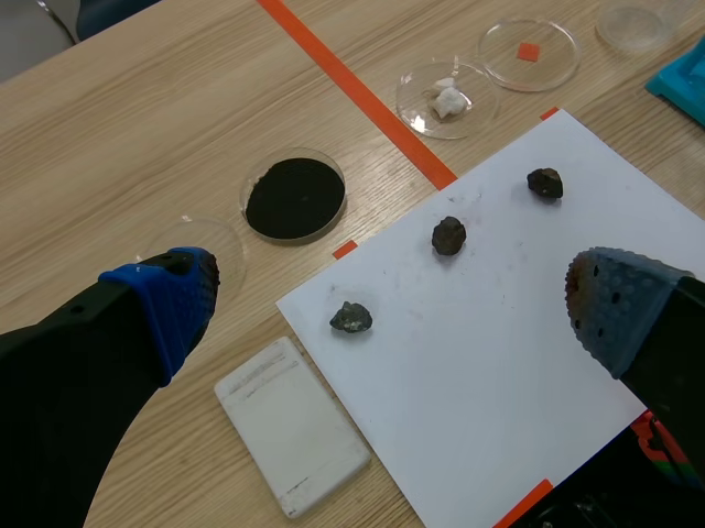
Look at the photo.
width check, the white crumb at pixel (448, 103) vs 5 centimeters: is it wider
No

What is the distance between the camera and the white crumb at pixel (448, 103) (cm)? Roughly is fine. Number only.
37

